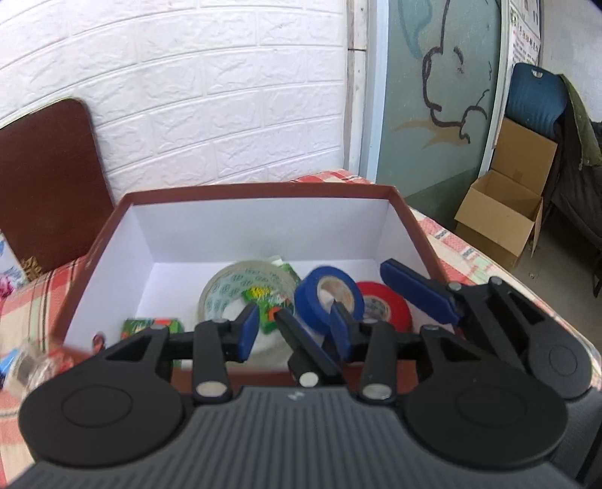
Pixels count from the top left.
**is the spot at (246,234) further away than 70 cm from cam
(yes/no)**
no

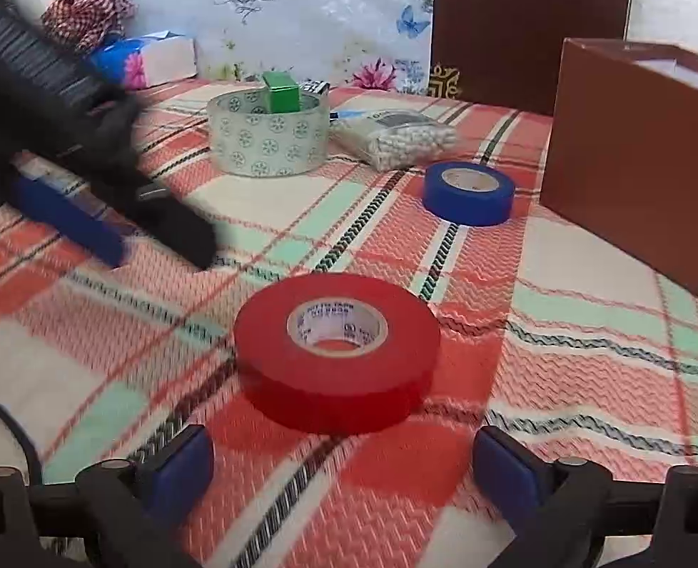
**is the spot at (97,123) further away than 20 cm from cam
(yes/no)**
no

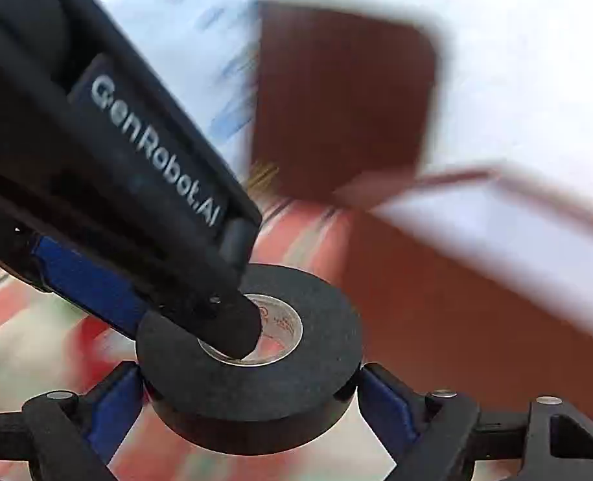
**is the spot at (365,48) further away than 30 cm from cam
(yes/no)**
yes

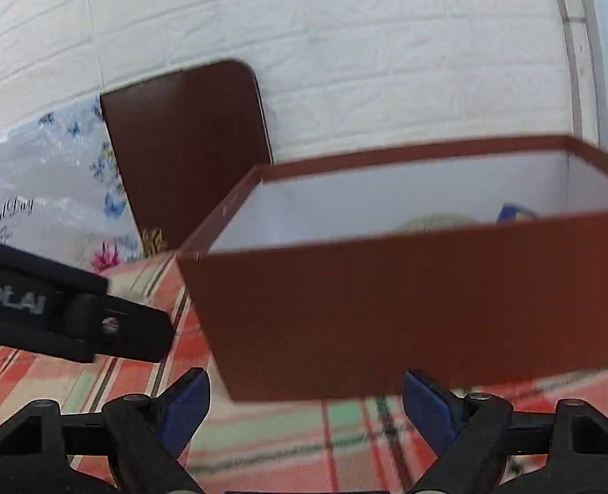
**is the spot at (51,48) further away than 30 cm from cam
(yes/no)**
yes

